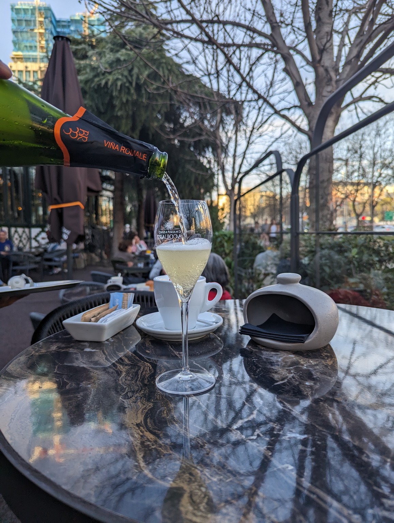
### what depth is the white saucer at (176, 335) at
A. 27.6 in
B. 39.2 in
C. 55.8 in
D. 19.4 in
A. 27.6 in

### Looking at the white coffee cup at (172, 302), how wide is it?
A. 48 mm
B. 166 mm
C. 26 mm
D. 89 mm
D. 89 mm

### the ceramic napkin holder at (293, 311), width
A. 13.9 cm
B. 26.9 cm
A. 13.9 cm

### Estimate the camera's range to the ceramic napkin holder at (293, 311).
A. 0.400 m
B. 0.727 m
B. 0.727 m

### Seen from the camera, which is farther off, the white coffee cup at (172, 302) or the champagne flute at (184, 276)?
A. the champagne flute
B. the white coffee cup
B. the white coffee cup

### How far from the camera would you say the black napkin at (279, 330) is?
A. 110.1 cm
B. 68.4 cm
B. 68.4 cm

